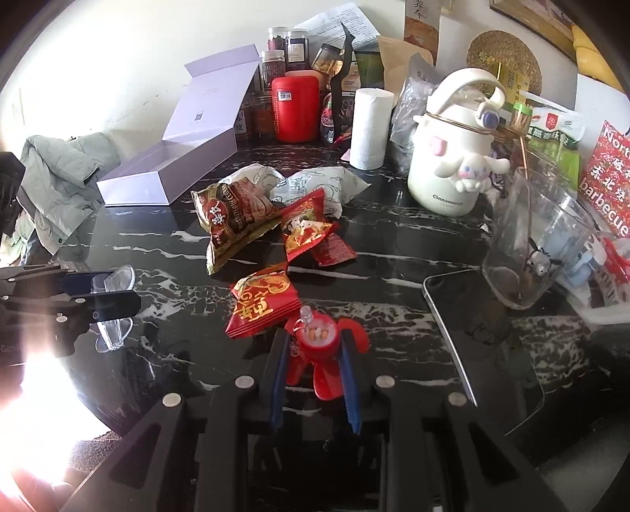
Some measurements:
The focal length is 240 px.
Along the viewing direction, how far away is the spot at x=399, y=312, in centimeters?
18.0 centimeters.

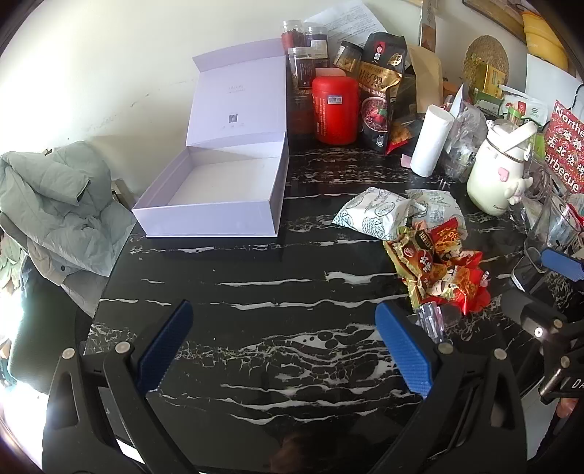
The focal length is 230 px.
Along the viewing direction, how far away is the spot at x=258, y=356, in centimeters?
19.2 centimeters.

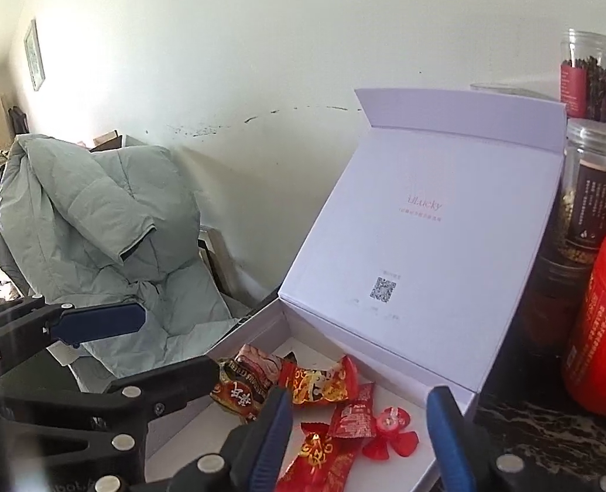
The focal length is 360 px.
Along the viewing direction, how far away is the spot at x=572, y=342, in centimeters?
24.6 centimeters.

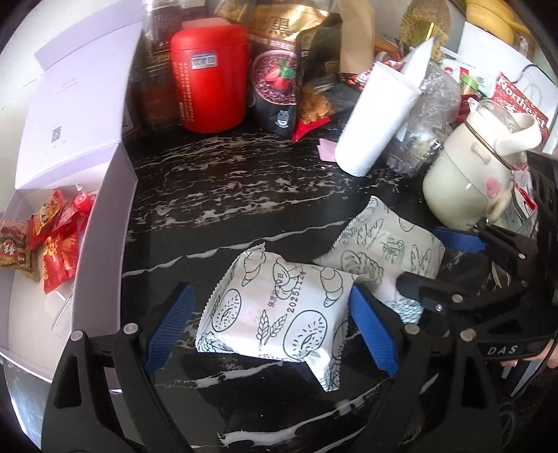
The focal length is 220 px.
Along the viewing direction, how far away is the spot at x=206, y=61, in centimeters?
18.9 centimeters.

